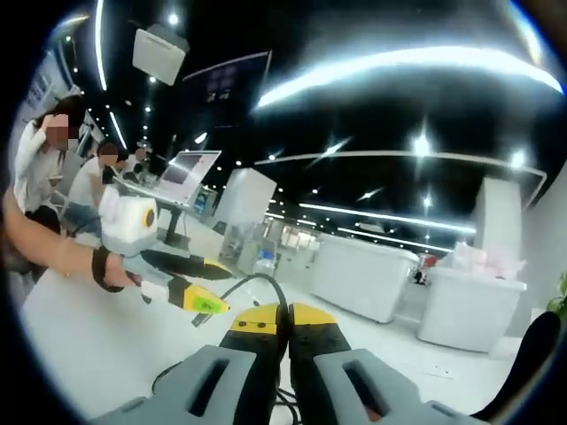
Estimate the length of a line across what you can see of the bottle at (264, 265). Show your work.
Real size ~ 6.3 cm
Edge pixels: (263, 273), (267, 252)
Apparent size = sqrt((267 - 263)**2 + (273 - 252)**2) = 21 px
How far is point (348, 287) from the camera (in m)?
0.664
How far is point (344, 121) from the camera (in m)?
2.626
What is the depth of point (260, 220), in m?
5.285
